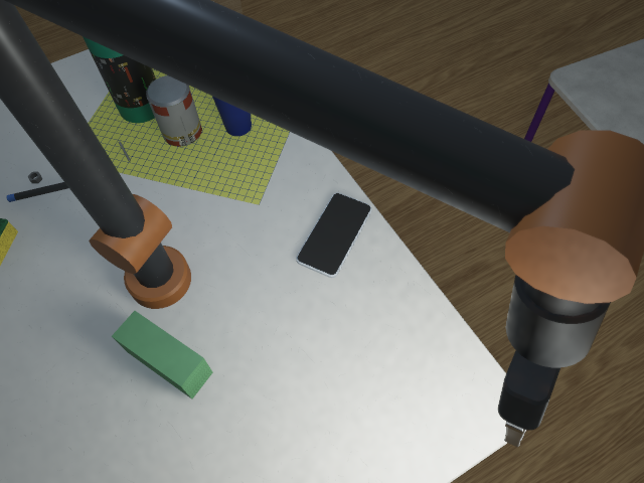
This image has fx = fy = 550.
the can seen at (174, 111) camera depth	930 mm.
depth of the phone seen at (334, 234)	896 mm.
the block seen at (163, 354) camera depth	739 mm.
